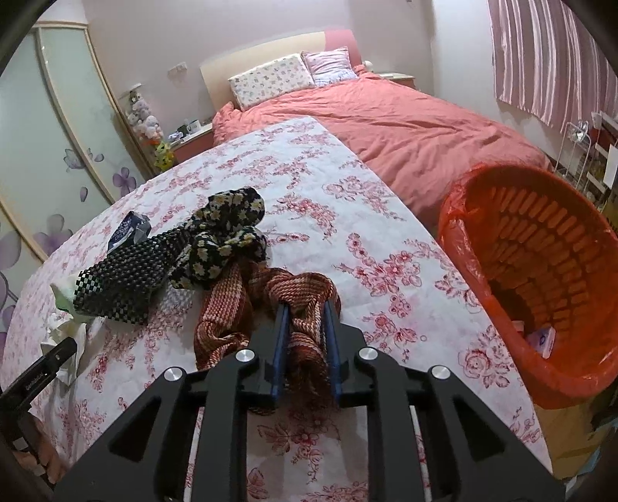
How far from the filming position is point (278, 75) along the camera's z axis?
1.612 metres

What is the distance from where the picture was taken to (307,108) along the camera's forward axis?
1302 millimetres

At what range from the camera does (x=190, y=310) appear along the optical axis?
6.32 inches

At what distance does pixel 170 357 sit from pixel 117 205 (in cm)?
42.5

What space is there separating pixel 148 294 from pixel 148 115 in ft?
7.391

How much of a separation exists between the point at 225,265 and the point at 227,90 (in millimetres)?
2206

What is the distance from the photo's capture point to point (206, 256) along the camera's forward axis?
13.2 centimetres

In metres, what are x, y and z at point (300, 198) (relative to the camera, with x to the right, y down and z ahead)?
(-0.008, -0.049, 0.219)

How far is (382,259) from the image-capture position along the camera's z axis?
0.155 metres

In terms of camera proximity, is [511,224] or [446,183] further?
[446,183]

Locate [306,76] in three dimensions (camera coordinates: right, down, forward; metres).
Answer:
(-0.025, -1.518, 1.661)

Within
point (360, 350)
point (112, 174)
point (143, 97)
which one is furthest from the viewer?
point (143, 97)

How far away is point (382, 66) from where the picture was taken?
1.947 meters

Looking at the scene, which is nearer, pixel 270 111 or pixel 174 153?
pixel 270 111

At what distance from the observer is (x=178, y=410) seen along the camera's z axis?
5.1cm

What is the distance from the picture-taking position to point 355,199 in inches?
7.93

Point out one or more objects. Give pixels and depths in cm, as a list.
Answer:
- orange basket (456,232): 16.0 cm
- red-brown woven cloth (232,309): 12.4 cm
- black-and-white chequered cloth (128,278): 14.6 cm
- coral cover (406,128): 88.0 cm
- black floral cloth (228,232): 15.3 cm

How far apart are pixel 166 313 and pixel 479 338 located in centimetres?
21.9
